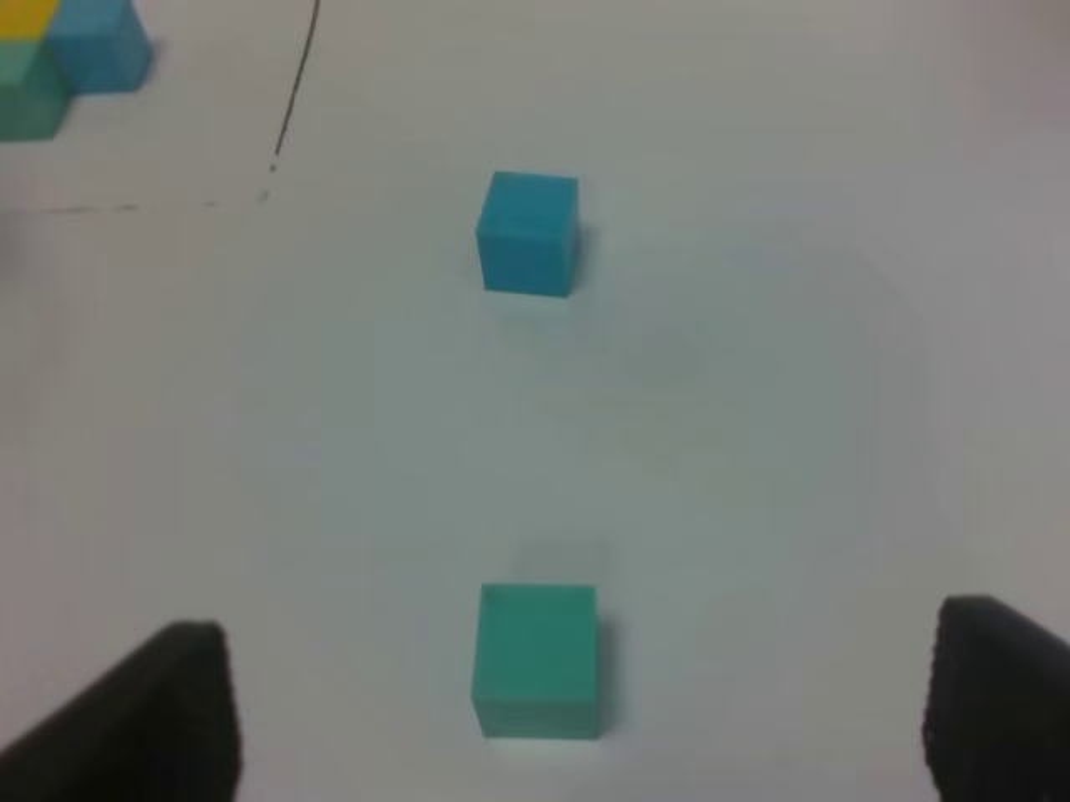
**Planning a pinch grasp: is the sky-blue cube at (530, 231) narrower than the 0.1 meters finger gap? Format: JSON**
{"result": true}

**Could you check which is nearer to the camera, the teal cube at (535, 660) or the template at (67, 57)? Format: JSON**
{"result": "teal cube"}

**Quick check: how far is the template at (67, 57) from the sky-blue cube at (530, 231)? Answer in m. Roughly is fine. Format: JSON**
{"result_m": 0.28}

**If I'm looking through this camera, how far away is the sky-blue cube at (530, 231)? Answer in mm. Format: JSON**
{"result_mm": 426}

